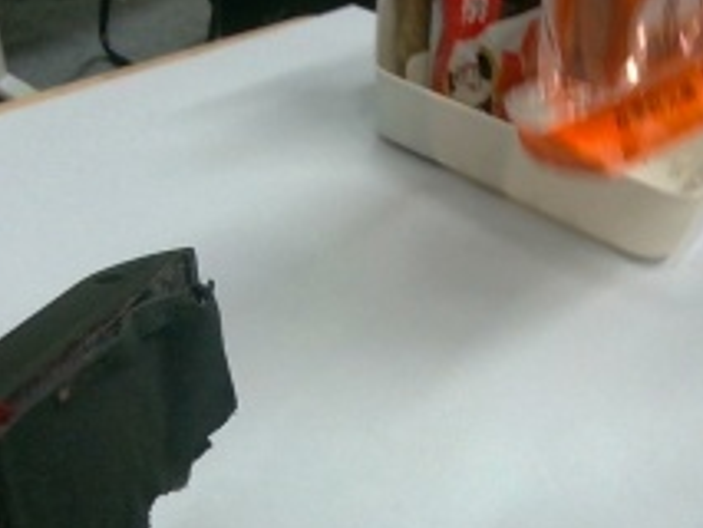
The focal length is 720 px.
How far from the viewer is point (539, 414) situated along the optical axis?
29.8cm

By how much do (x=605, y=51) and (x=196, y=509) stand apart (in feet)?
0.69

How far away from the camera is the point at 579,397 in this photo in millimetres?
307

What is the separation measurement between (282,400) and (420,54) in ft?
0.82

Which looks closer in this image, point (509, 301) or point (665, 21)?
point (665, 21)

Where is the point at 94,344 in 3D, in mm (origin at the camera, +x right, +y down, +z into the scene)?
(-24, 8, 75)

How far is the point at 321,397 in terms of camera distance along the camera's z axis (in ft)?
0.99

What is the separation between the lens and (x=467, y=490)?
0.27 metres

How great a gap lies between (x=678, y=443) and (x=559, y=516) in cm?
7.0

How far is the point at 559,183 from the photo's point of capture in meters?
0.40

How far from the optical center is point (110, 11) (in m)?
2.30

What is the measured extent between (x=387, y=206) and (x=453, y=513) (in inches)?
7.97

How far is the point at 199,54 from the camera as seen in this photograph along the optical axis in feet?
1.86

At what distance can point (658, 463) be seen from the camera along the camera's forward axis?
28.0 cm

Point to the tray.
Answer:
(559, 173)

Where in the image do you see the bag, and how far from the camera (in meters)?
[674,11], 0.231 meters

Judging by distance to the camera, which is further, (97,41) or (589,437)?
(97,41)

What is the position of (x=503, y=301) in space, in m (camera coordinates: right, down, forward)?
(0.077, 0.019, 0.357)

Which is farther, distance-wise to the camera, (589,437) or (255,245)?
(255,245)
